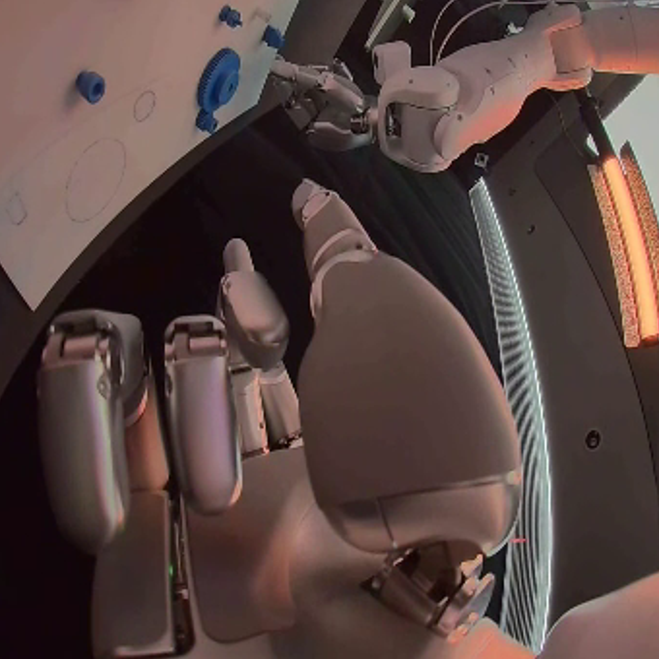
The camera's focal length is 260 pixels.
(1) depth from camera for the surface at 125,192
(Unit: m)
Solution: About 0.18 metres
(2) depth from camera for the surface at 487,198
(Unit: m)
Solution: About 2.26 metres
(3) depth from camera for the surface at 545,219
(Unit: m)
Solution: About 1.51 metres
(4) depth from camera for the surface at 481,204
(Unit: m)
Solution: About 2.30 metres
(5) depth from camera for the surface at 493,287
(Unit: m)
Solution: About 1.73 metres
